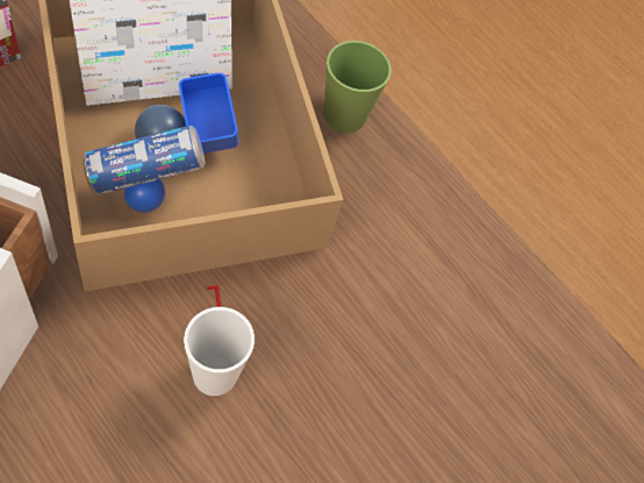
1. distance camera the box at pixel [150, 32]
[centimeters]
102.8 centimeters
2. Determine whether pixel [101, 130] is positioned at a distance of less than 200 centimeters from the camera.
Yep
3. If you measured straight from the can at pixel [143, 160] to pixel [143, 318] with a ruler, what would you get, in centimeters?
18.5 centimeters
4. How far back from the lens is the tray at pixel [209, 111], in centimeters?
106.5 centimeters
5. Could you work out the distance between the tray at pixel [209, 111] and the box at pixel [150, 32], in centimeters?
12.3 centimeters
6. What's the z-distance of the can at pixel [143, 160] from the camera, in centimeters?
95.2 centimeters
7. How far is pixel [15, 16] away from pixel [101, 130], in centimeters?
23.3 centimeters
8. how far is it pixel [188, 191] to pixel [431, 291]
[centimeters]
33.9 centimeters
